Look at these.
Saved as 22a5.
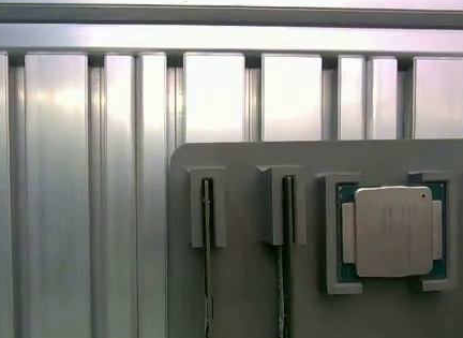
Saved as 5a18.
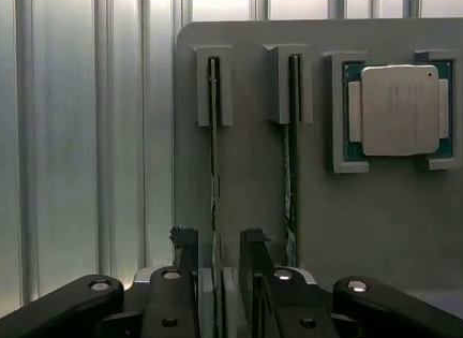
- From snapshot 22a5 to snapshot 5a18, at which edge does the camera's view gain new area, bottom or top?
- Bottom.
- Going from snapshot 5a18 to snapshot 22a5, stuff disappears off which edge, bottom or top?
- Bottom.
